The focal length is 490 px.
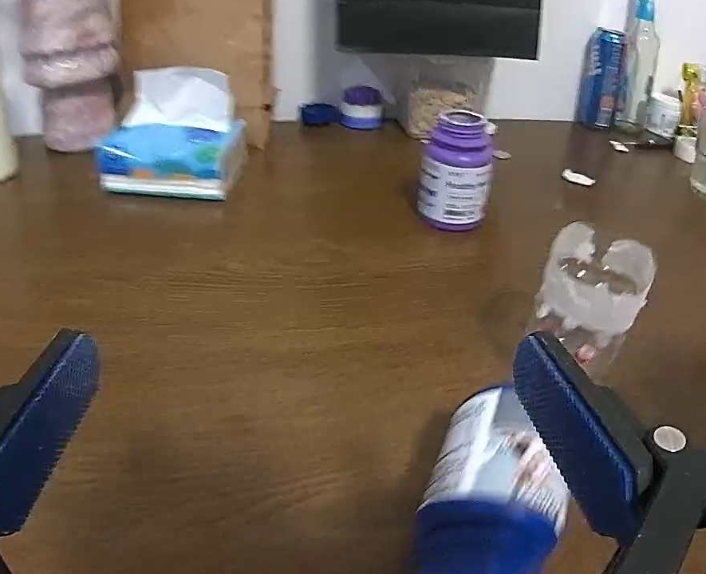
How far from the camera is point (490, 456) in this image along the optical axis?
190 mm

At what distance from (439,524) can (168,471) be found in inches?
5.62

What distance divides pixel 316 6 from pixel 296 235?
0.36 m

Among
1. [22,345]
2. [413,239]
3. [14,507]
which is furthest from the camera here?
[413,239]

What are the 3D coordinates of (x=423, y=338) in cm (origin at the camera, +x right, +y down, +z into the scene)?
(4.8, 3.6, 33.5)

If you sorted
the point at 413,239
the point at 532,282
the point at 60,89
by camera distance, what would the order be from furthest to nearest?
the point at 60,89
the point at 413,239
the point at 532,282

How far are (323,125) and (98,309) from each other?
16.92 inches

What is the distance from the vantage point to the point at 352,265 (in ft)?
1.30

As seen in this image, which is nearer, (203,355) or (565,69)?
(203,355)

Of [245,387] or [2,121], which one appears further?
[2,121]

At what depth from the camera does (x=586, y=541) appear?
0.21m

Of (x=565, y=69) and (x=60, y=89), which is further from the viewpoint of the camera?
(x=565, y=69)

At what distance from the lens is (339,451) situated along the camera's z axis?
10.22 inches

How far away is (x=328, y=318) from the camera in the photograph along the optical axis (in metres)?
0.34

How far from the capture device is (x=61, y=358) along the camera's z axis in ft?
0.29

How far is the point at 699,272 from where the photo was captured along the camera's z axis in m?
0.40

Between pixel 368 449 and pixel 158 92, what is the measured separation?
1.374 feet

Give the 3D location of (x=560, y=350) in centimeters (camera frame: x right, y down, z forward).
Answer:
(4.6, 1.5, 10.2)

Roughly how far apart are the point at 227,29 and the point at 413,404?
1.542 ft

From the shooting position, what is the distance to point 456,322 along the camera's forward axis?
348mm

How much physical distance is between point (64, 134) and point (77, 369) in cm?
57.5

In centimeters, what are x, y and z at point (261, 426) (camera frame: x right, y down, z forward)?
(-5.0, 8.0, 26.8)

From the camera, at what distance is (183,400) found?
0.904 ft
